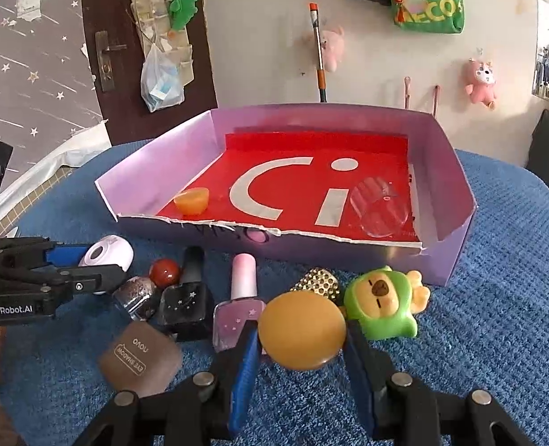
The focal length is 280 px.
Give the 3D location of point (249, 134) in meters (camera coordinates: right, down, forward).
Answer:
(-0.038, -0.127, 0.377)

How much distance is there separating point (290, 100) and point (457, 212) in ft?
4.611

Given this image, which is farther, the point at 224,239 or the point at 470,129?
the point at 470,129

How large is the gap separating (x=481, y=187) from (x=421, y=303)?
23.2 cm

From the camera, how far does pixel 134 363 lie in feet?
0.423

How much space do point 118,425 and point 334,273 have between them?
16.3 centimetres

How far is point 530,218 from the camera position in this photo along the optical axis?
0.206 meters

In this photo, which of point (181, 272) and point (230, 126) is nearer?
point (181, 272)

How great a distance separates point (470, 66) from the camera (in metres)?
0.882

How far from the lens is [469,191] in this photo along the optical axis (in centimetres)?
13.3

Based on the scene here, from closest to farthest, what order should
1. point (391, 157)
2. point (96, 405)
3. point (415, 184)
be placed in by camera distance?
1. point (96, 405)
2. point (415, 184)
3. point (391, 157)

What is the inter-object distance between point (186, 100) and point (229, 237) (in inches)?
52.47

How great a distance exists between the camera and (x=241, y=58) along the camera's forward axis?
132.7 centimetres

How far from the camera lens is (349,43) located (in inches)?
42.92

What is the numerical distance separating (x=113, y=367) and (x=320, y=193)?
237 millimetres

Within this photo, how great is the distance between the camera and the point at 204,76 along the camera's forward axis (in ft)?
4.490

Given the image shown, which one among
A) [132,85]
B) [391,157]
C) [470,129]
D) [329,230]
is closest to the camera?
[329,230]

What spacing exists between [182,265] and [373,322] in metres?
0.141

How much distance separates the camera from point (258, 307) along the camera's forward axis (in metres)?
0.152

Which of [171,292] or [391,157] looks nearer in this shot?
[171,292]

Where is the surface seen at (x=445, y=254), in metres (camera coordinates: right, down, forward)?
(0.104, 0.016, 0.143)

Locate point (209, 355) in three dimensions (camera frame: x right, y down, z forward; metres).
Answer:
(-0.041, 0.079, 0.149)

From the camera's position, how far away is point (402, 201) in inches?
9.61
